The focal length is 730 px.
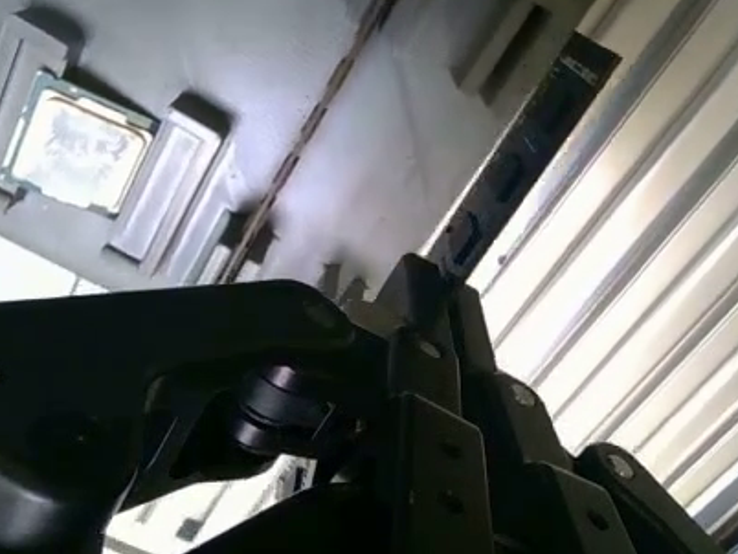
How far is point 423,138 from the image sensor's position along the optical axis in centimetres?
22.8

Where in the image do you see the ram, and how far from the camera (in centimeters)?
[333,92], 22.2 centimeters

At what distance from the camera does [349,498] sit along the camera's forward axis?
3.36 inches

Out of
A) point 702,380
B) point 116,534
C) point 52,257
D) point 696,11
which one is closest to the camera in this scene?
point 696,11

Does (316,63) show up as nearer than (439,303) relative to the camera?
No

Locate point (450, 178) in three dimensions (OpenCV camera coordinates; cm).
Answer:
(2.6, -3.1, 23.4)

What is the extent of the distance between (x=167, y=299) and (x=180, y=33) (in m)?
0.145

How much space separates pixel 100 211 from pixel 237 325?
0.520ft

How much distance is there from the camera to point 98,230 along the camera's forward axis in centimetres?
24.3

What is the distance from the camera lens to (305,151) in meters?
0.231

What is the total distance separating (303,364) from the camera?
103mm

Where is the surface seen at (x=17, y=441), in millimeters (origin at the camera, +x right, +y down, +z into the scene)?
(-33, 16, 69)

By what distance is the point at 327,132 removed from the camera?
22.8cm

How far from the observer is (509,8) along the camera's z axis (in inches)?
8.32

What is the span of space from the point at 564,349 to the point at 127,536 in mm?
203

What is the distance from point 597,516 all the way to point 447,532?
2.5cm

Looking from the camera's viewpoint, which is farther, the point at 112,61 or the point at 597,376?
the point at 597,376

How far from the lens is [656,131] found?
23.2 cm
